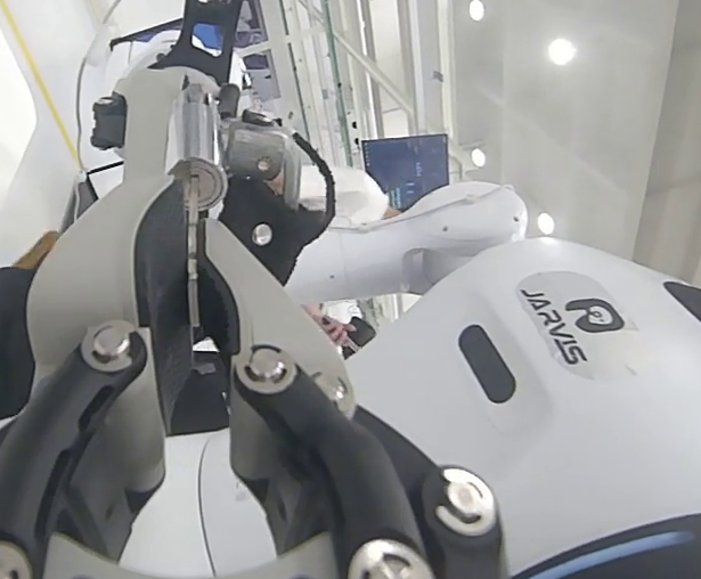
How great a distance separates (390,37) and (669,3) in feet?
7.381

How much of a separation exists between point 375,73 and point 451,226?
518.7cm

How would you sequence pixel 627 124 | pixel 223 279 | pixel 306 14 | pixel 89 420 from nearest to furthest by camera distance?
pixel 89 420, pixel 223 279, pixel 627 124, pixel 306 14

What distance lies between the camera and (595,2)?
4.203 m

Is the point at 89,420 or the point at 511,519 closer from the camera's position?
the point at 89,420

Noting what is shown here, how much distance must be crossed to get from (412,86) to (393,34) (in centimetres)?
53.3

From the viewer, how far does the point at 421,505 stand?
0.082 metres

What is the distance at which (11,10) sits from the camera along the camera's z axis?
2.423 meters

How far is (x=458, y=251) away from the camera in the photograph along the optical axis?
57.7 cm

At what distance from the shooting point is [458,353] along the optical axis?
1.510 feet

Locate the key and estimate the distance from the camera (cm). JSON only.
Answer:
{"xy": [193, 277], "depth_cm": 11.6}

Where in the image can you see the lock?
(198, 145)

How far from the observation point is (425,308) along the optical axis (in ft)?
1.674

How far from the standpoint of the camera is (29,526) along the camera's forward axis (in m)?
0.062

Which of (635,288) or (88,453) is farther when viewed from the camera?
(635,288)

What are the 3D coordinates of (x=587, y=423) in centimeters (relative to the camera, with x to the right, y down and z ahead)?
(14.2, 8.1, 39.6)

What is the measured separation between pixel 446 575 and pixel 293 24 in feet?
18.421

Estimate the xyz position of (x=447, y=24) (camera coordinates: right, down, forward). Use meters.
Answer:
(0.867, -2.306, 4.886)

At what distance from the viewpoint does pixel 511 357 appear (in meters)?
0.434
